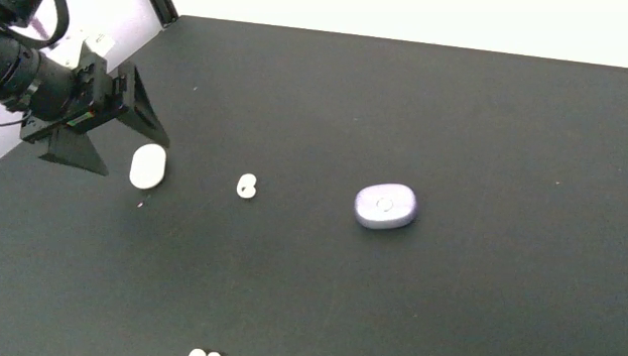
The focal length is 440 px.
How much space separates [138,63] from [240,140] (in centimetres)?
31.8

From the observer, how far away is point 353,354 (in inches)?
13.99

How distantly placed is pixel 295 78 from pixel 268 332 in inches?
15.20

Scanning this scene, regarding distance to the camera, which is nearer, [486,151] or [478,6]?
[486,151]

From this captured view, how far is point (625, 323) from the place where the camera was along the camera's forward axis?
0.327 m

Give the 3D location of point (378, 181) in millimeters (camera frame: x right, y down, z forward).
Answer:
(72, 3, 478)

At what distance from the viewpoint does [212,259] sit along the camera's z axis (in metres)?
0.451

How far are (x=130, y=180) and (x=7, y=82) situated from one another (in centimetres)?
17.7

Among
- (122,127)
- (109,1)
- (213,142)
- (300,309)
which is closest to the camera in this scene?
(300,309)

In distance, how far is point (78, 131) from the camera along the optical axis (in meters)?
0.456

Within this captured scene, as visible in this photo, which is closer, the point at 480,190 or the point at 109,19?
the point at 480,190

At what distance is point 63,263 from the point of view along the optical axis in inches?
19.21

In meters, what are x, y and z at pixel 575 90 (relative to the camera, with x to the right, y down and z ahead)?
(0.323, -0.109, 0.518)

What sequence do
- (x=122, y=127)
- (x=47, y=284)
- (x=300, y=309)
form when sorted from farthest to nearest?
(x=122, y=127) > (x=47, y=284) > (x=300, y=309)

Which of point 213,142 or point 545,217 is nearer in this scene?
point 545,217

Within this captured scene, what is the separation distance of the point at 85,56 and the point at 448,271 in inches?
16.28

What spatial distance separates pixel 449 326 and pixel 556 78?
37.1 cm

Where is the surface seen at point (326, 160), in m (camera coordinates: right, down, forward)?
(0.015, -0.020, 0.516)

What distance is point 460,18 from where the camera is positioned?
24.45 inches

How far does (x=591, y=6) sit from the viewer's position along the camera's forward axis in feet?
1.726

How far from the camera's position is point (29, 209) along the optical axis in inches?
22.08

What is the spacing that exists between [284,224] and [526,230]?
9.49 inches

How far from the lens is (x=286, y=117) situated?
587mm
